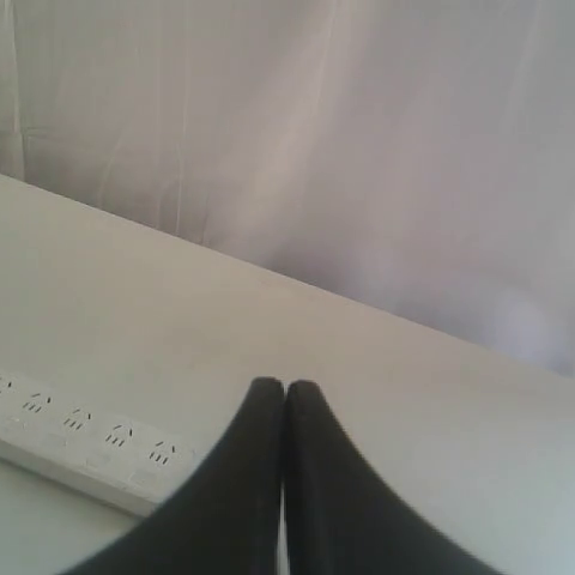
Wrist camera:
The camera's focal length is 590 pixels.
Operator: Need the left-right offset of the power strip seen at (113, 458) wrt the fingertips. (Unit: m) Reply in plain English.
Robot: Measured left/right from the fingertips, the power strip sits 0.13 meters to the left.
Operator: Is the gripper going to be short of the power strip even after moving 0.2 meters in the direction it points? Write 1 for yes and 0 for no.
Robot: 1
